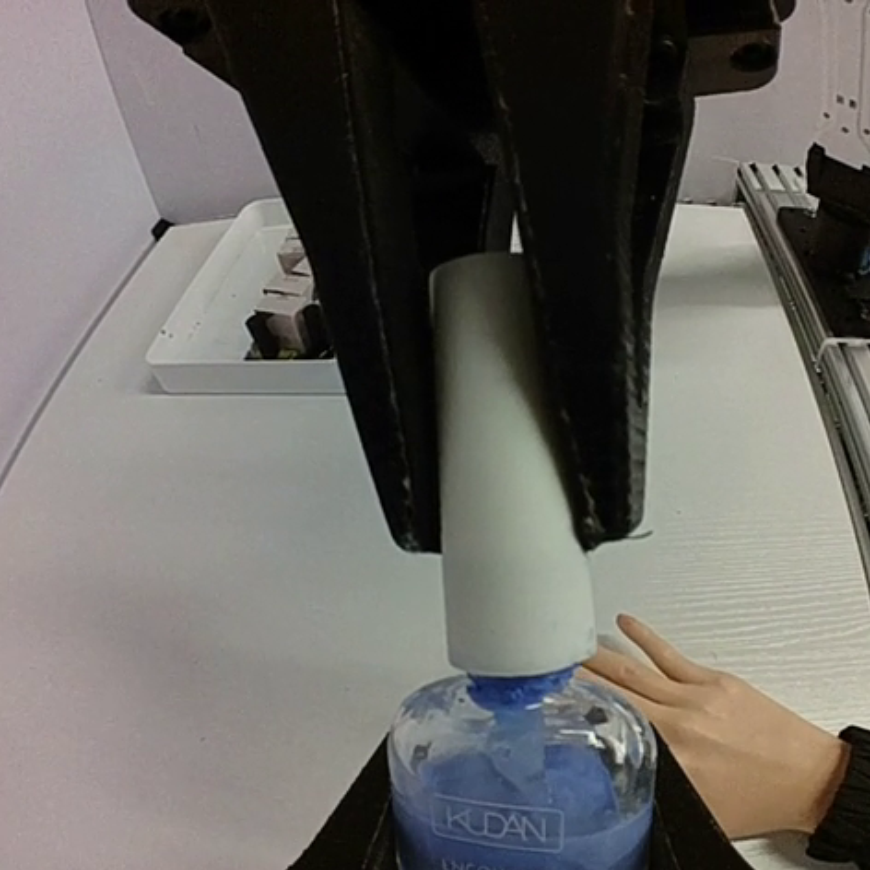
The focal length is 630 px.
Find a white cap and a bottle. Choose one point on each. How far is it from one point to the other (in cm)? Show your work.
White cap: at (505, 500), depth: about 6.2 cm
Bottle: at (522, 791), depth: about 5.8 cm
Gap across the image: about 3.0 cm
Depth gap = 6.2 - 5.8 = 0.4 cm
Total distance = sqrt(gap across the image^2 + depth gap^2) = sqrt(3.0^2 + 0.4^2) = 3.0 cm
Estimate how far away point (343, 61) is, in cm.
5.6
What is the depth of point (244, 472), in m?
0.437
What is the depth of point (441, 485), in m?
0.070
